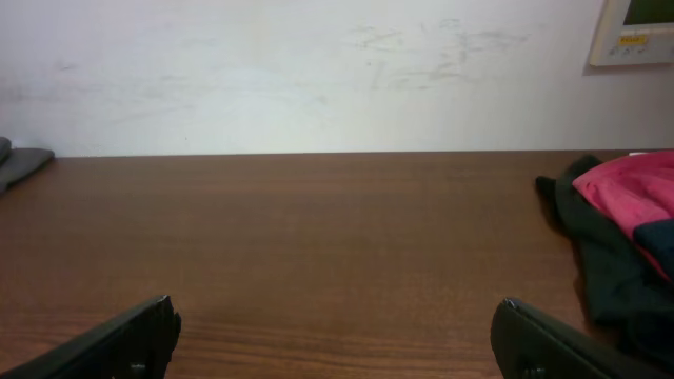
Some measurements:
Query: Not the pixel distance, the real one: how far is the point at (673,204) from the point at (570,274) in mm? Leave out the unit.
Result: 139
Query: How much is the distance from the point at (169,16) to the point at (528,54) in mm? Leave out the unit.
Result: 575
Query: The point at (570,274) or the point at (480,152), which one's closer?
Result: point at (570,274)
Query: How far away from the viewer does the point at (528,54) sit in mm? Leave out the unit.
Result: 528
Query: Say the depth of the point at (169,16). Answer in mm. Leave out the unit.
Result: 549
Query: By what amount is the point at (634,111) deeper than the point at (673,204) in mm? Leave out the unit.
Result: 198
